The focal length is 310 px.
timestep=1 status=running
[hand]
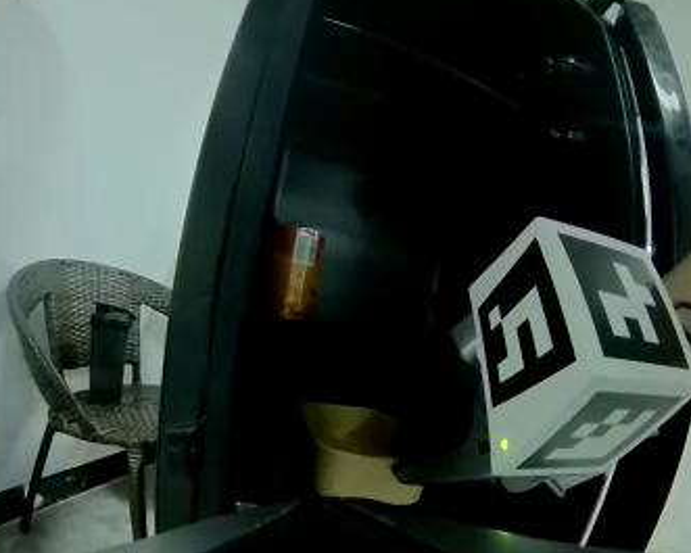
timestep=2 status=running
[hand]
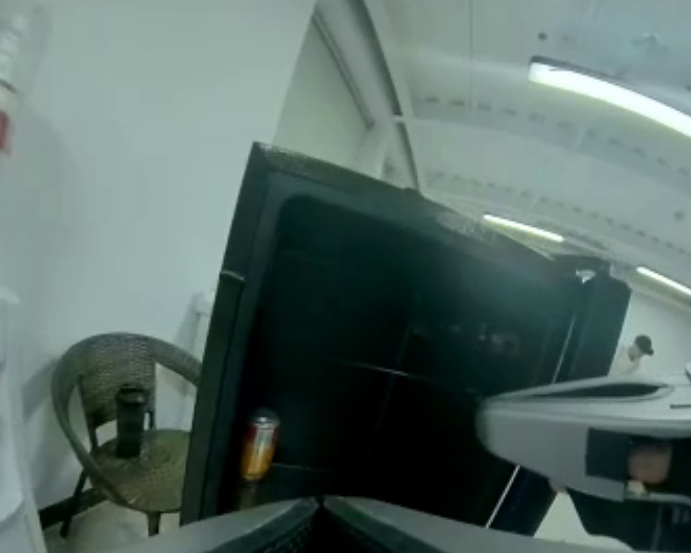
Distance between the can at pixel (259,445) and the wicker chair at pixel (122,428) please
547 millimetres
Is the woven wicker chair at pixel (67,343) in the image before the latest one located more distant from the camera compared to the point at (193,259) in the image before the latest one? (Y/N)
Y
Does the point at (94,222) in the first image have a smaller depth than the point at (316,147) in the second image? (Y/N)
Y
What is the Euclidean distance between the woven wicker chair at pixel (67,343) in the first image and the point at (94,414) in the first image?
233 millimetres
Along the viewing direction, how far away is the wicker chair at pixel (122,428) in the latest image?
675 millimetres
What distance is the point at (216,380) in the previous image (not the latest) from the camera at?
130 millimetres
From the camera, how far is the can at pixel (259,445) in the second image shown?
452 millimetres
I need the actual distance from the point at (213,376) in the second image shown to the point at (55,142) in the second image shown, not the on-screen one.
790 millimetres
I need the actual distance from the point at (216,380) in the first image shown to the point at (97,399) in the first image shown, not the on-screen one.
652 millimetres
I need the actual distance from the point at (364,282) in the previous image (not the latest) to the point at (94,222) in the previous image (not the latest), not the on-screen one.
737 millimetres
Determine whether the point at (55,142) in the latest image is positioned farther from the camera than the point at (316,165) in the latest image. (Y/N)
Y
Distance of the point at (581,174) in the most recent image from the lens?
3081 millimetres
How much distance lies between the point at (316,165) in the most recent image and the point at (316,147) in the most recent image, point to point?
2166 millimetres
